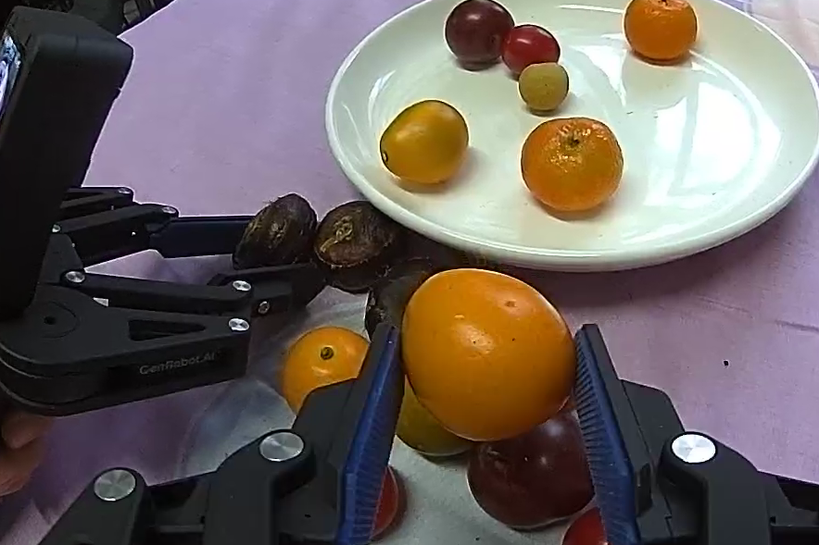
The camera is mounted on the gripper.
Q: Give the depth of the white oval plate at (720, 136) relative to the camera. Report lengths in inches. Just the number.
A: 10.8
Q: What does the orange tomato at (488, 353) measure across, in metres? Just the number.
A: 0.034
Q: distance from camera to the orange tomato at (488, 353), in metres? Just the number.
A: 0.104
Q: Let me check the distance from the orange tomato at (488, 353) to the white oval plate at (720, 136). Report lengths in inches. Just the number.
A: 8.5
